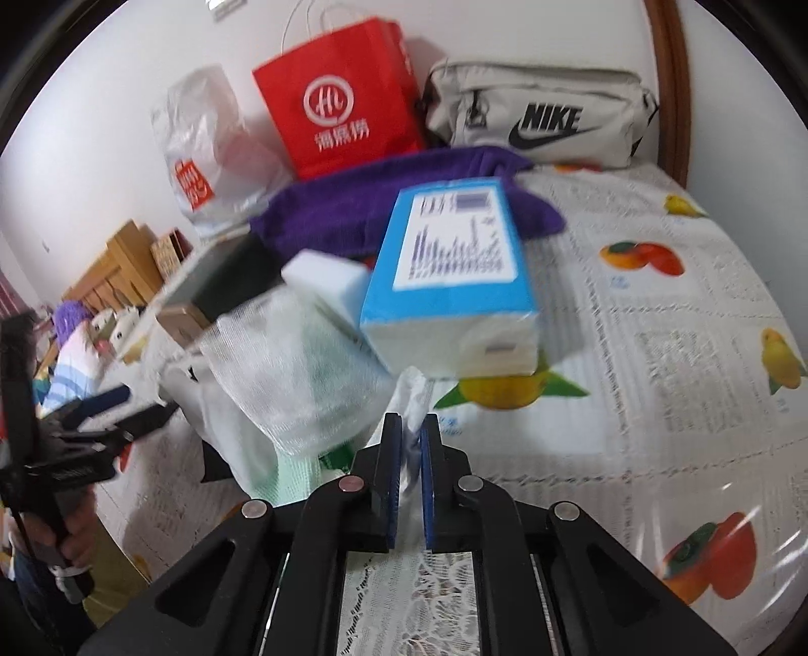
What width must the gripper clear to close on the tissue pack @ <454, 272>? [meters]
About 0.087 meters across.
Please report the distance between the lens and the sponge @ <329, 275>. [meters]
I'd say 0.203 meters.
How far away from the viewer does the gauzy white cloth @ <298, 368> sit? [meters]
0.165 meters or so.
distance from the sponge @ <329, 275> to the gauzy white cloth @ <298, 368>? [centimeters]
That's roughly 7.1 centimeters.
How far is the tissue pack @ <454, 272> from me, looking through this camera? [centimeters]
Approximately 15.7 centimeters.
